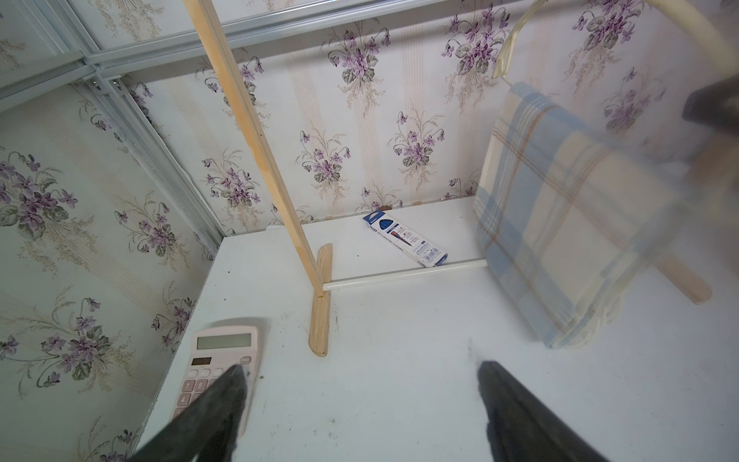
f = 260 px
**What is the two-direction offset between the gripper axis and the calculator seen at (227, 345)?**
left 8.9 inches, then down 10.5 inches

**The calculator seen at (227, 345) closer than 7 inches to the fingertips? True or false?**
false

